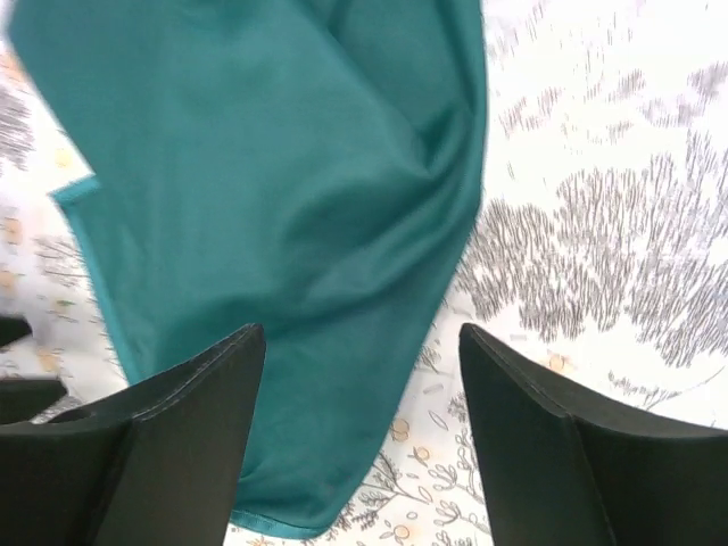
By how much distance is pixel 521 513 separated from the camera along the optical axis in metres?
0.094

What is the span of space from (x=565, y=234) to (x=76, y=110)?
27.1 cm

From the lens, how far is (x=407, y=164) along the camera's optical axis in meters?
0.214

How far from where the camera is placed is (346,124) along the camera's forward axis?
218 mm

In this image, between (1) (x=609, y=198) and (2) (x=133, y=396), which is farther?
(1) (x=609, y=198)

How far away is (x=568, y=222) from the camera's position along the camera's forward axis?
0.684 feet

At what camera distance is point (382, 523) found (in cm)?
26.4

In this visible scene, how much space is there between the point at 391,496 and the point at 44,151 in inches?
11.27

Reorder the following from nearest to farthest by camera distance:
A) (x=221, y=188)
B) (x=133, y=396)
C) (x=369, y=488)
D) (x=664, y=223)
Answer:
(x=133, y=396), (x=664, y=223), (x=221, y=188), (x=369, y=488)

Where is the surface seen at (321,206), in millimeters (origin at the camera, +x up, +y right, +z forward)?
(35, -21, 216)

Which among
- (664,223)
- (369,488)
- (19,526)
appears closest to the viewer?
(19,526)

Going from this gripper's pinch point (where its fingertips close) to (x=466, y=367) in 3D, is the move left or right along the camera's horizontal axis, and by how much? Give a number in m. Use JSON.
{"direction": "right", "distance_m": 0.034}

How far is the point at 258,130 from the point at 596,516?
0.706ft

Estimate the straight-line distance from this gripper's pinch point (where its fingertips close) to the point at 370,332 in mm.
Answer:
89

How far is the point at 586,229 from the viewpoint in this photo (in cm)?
20.7

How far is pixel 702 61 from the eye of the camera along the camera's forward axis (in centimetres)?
18.5

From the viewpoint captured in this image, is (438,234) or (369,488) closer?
(438,234)

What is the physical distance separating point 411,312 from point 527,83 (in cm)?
12.1

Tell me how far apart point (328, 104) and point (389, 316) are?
111 millimetres

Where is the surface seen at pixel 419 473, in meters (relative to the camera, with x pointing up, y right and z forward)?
(-0.111, 0.031, 0.252)

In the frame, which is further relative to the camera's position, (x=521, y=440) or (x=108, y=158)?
(x=108, y=158)

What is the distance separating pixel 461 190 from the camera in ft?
0.705

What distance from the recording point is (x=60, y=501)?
0.187ft

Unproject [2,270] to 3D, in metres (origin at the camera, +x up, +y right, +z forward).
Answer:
(0.005, -0.232, 0.284)

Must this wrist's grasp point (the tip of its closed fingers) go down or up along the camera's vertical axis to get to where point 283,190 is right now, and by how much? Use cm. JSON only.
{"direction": "up", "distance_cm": 6.3}

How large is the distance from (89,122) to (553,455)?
28.2 centimetres

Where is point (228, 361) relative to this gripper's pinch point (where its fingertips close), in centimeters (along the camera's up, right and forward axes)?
(-0.2, -3.4, -3.4)
